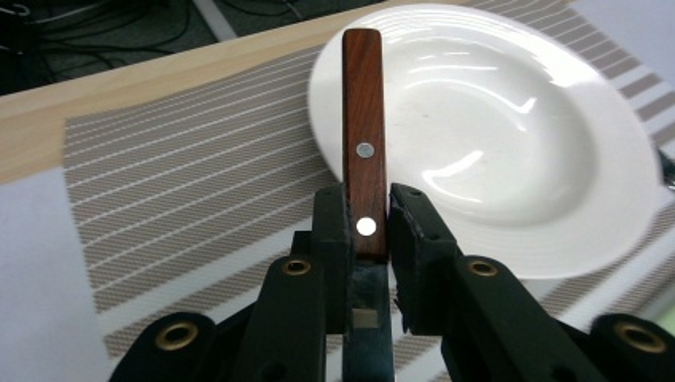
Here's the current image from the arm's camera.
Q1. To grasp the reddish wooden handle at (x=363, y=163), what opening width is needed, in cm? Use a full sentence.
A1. To grasp the reddish wooden handle at (x=363, y=163), the gripper must open about 1.2 cm.

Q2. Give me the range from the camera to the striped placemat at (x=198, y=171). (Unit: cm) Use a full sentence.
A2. From where the picture was taken, the striped placemat at (x=198, y=171) is about 20.4 cm away.

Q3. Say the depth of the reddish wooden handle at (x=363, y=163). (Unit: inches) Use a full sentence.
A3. Along the camera's viewing axis, the reddish wooden handle at (x=363, y=163) is 4.0 in out.

